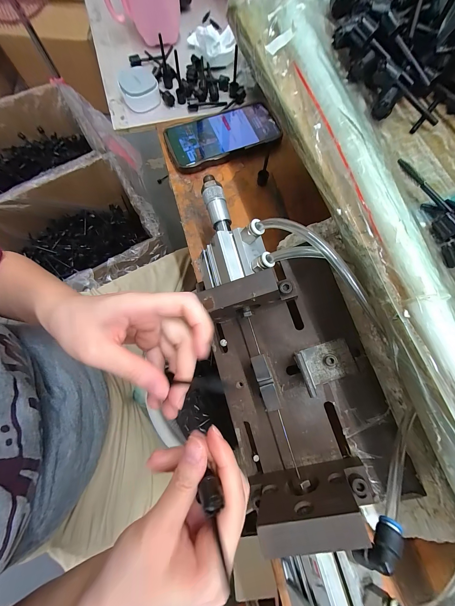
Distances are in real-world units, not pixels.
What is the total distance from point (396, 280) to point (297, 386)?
13.4 centimetres

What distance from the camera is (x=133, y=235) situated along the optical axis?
0.809 metres

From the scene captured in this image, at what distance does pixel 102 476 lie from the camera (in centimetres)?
35.9

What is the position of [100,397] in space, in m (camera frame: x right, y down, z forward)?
(-0.188, 0.139, 0.347)

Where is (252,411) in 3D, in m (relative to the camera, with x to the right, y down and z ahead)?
(0.025, 0.112, 0.242)

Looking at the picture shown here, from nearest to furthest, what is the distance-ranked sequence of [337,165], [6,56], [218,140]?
[337,165]
[218,140]
[6,56]

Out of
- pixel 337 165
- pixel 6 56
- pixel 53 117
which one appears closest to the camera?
pixel 337 165

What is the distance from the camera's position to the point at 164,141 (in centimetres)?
34.6

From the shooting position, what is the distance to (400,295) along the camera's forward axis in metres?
0.155

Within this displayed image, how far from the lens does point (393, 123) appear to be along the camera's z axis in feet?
0.647

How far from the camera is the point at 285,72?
0.206m

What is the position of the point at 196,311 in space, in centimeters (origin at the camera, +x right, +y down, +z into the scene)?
(-2.2, 0.6, 16.6)

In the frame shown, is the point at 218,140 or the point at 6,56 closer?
the point at 218,140

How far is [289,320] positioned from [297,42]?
0.811 feet

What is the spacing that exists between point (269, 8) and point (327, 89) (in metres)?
0.116

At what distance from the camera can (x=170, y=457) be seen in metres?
0.169

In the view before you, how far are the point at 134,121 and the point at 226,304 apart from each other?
35.7 centimetres

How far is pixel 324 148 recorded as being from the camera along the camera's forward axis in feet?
0.606

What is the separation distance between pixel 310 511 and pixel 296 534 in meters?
0.017

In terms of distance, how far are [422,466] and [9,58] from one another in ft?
6.280

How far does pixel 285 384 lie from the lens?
9.37 inches

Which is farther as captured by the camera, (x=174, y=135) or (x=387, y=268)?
(x=174, y=135)

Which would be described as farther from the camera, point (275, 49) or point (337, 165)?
point (275, 49)
